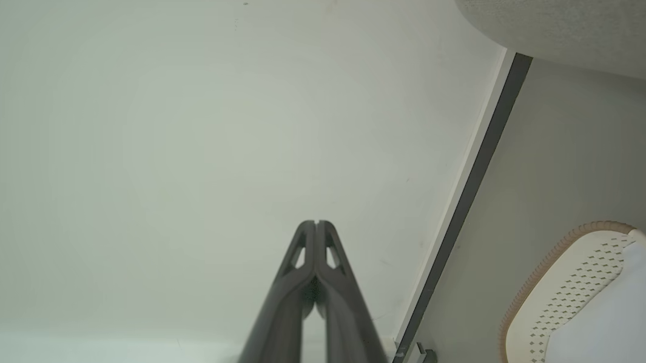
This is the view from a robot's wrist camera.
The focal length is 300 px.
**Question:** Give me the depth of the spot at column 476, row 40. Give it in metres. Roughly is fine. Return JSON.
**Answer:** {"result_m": 0.62}

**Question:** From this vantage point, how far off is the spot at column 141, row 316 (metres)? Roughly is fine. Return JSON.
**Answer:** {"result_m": 0.91}

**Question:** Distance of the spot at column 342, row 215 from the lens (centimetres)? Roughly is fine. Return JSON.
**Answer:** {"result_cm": 79}

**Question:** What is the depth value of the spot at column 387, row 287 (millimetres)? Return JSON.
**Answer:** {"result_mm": 937}

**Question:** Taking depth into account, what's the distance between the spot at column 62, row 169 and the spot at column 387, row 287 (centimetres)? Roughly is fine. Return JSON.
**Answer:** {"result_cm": 93}

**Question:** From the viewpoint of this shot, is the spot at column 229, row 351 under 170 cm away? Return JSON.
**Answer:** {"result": true}

